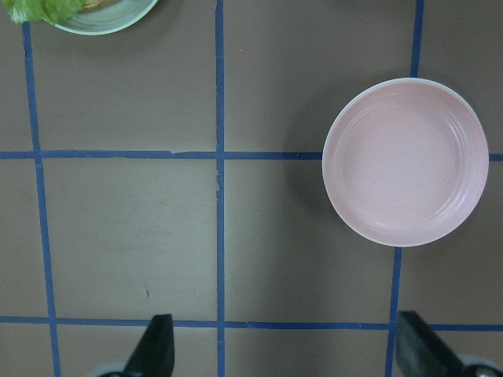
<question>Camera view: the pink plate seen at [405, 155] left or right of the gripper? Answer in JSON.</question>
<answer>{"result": "right"}</answer>
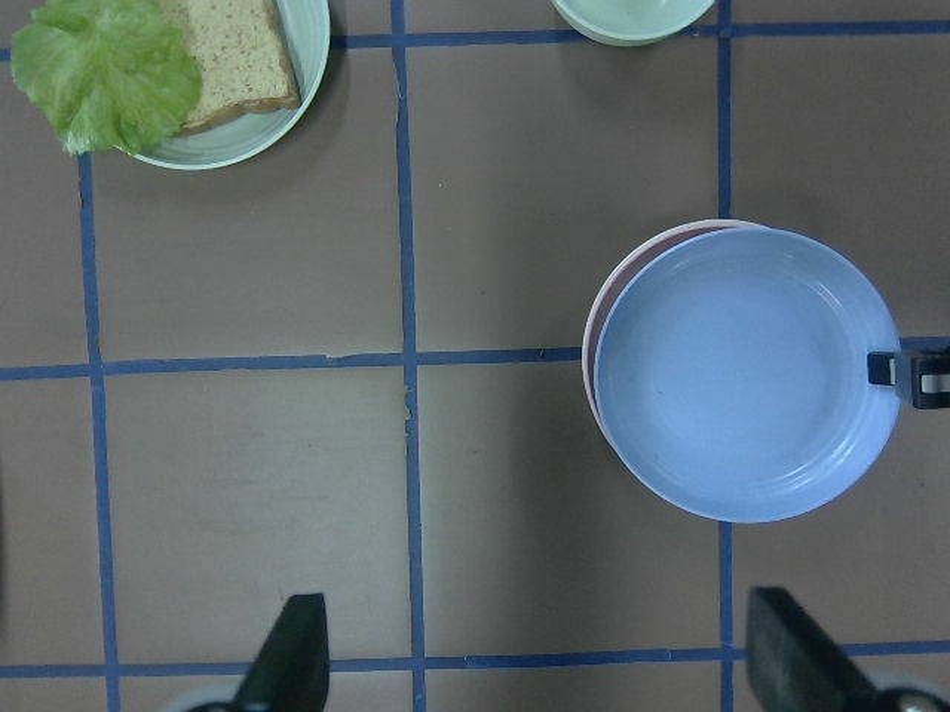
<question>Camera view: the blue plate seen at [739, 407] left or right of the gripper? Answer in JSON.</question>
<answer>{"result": "right"}</answer>
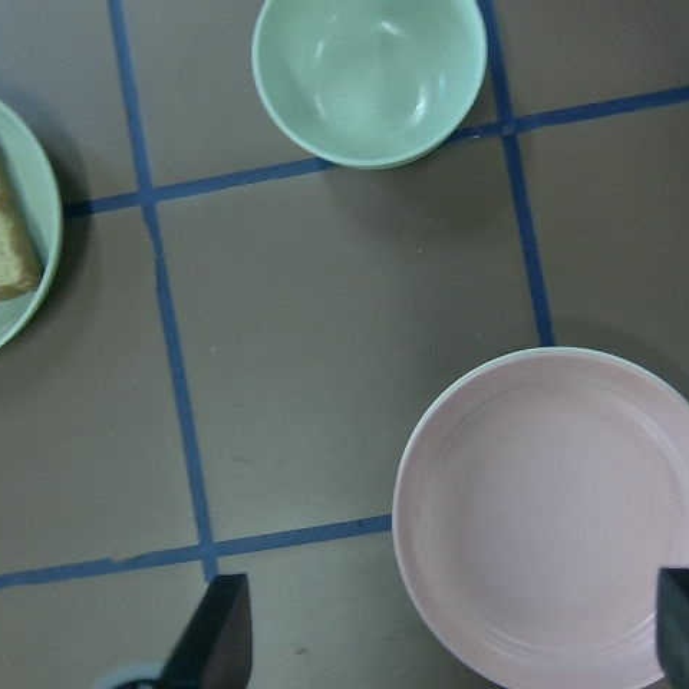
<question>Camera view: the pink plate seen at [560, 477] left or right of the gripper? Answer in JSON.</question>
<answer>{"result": "right"}</answer>
